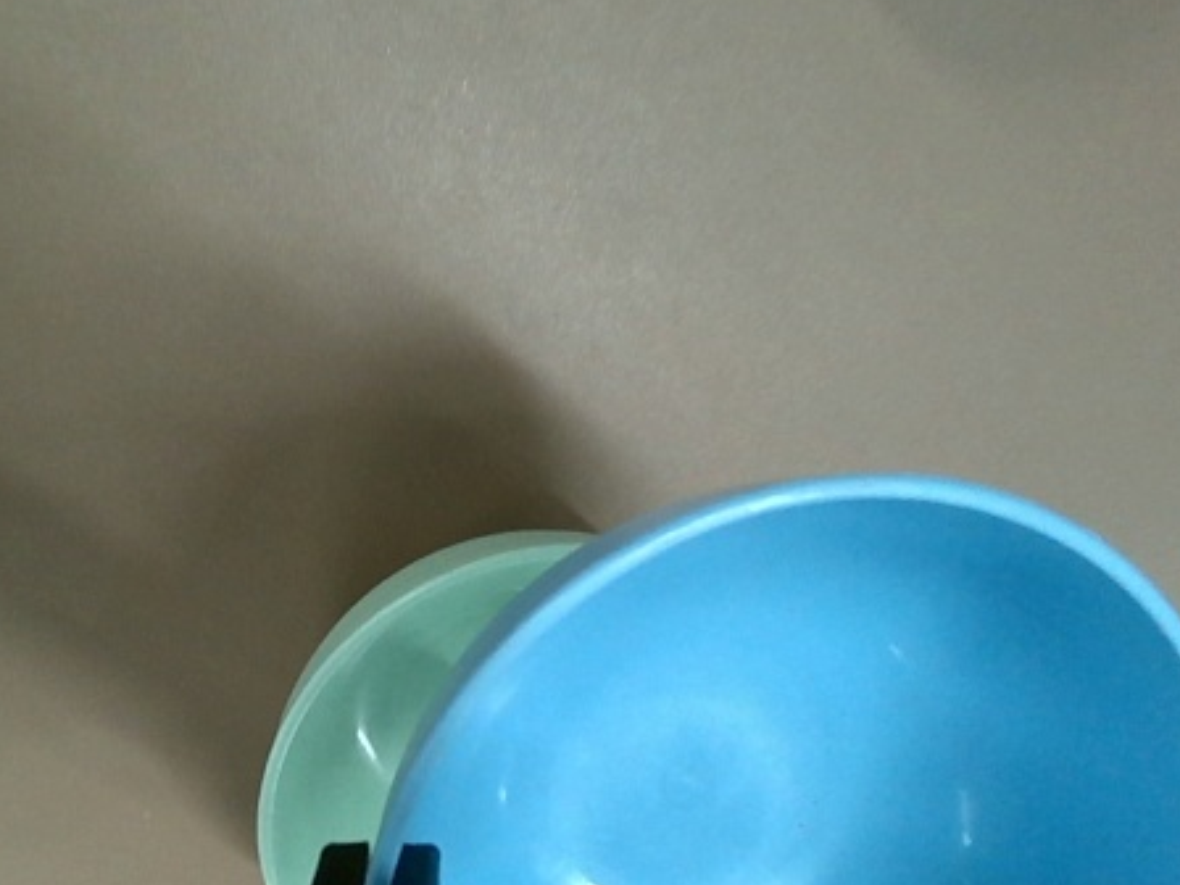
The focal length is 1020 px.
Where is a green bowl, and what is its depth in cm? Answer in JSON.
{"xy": [383, 704], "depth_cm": 25.7}
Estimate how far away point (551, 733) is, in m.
0.184
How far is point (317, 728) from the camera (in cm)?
24.9
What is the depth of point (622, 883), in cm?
19.4
